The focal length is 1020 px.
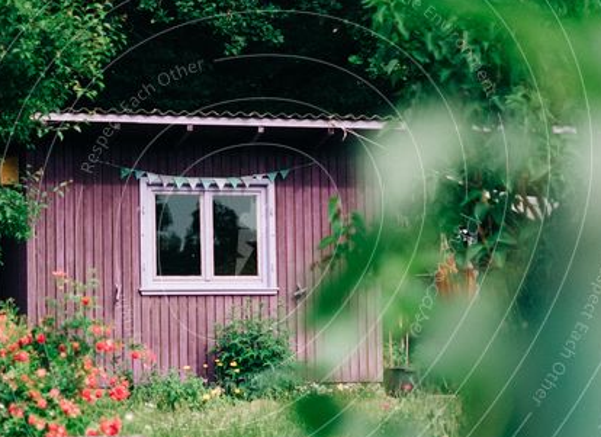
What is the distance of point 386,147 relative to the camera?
1206mm

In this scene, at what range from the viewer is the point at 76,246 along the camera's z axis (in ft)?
28.5

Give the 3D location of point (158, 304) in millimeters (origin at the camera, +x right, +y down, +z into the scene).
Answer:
(-1207, 730, 8650)

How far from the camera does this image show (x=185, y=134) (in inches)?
344

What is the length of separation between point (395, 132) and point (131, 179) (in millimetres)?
8032

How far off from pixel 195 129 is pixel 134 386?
9.82ft

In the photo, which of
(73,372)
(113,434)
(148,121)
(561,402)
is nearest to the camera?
(561,402)

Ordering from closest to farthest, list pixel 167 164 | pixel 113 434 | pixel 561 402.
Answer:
pixel 561 402
pixel 113 434
pixel 167 164

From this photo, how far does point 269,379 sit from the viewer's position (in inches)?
253

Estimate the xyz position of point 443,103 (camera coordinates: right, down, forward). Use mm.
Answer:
(182, -145, 1326)

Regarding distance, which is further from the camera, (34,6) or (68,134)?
(68,134)

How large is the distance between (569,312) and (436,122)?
28cm

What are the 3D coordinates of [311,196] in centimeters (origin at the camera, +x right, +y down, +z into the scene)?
(10, -20, 939)

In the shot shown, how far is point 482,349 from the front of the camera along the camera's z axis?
3.64 feet

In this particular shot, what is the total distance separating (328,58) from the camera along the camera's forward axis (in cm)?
944

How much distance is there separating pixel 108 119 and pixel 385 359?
6184mm

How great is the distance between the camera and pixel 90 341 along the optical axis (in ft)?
21.8

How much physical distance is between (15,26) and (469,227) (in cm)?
386

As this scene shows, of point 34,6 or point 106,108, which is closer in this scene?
point 34,6

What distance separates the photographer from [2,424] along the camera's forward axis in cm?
415

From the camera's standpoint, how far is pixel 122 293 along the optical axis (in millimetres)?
8577

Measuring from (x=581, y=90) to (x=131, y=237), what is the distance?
7819mm

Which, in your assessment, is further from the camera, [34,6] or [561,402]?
[34,6]
